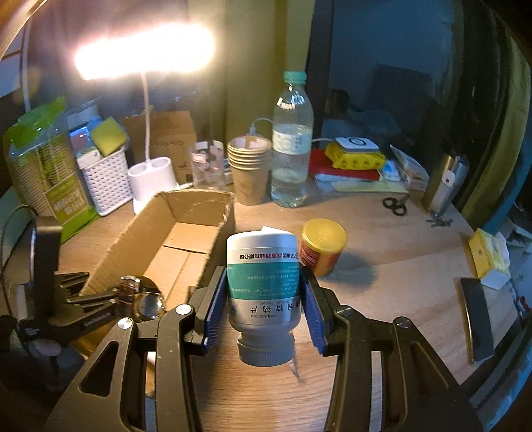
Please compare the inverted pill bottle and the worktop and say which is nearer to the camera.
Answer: the inverted pill bottle
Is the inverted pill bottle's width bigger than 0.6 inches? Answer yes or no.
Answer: yes
